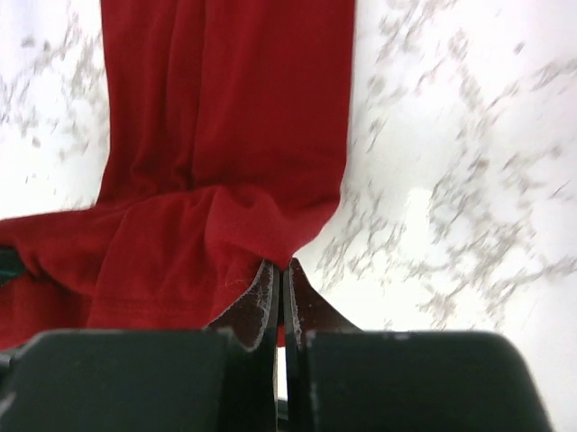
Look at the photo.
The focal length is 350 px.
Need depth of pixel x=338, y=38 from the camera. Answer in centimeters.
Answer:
About 25.7 centimeters
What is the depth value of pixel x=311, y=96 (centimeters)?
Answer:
About 26.5 centimeters
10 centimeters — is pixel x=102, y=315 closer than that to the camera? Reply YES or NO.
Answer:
NO
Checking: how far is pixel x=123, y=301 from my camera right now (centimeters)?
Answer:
About 19.5 centimeters
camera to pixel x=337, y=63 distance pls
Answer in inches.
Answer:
About 10.3 inches
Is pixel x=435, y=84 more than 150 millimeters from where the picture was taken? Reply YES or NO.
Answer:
YES
